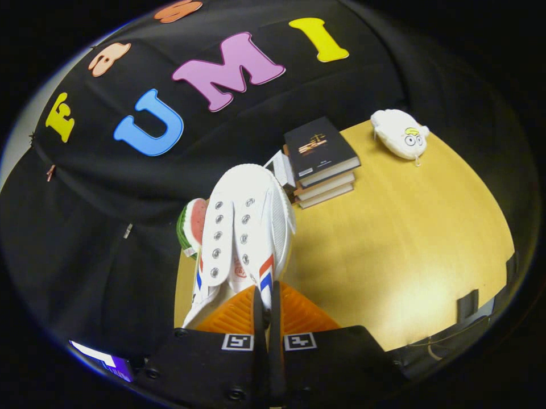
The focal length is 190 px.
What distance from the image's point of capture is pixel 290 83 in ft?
1.924

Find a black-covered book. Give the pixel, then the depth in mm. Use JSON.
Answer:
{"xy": [320, 149], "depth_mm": 489}

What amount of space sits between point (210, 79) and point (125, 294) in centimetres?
125.8

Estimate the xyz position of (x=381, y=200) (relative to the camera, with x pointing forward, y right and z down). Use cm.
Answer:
(42.8, 28.3, -1.4)

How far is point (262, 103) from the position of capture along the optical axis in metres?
0.645

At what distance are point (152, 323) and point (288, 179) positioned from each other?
112.9 cm

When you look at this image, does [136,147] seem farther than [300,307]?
Yes

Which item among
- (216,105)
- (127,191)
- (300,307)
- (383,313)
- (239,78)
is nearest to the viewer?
(300,307)

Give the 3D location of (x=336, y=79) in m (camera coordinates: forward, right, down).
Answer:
(0.578, 0.272, -0.610)

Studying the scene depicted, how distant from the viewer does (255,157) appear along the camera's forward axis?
837 millimetres

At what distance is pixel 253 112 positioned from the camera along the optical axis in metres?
0.672

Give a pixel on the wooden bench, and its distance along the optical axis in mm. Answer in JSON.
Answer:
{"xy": [412, 250], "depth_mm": 313}

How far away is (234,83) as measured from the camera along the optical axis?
560mm

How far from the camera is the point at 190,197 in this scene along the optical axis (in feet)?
3.038

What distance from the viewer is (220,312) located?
0.091m

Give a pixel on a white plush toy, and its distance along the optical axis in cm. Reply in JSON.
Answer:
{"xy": [401, 133], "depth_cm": 38.6}

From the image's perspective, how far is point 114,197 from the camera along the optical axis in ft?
2.543

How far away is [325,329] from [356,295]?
34.3cm

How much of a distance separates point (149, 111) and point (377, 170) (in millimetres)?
891

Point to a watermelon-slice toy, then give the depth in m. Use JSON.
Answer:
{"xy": [191, 224], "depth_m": 0.628}

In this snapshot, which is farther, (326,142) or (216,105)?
(216,105)
